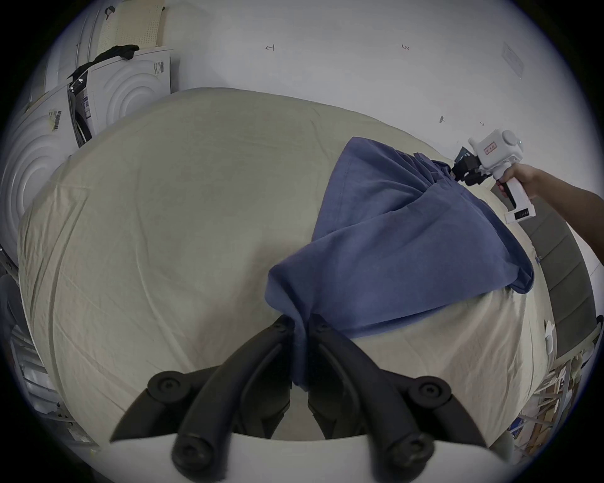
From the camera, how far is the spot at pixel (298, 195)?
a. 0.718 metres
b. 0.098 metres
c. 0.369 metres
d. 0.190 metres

d

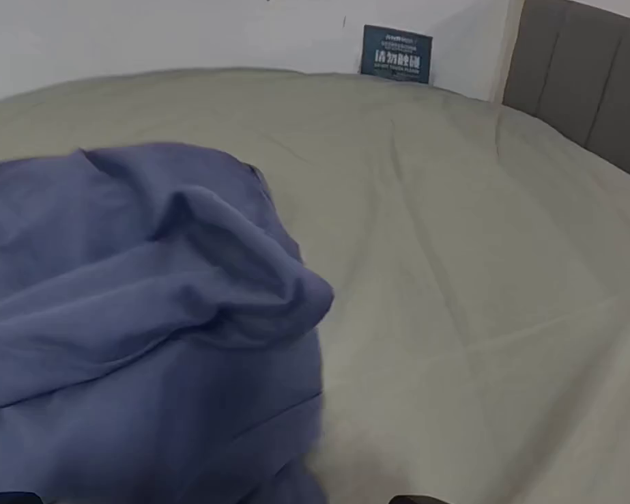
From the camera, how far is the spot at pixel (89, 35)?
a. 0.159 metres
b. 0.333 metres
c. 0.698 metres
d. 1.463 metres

c

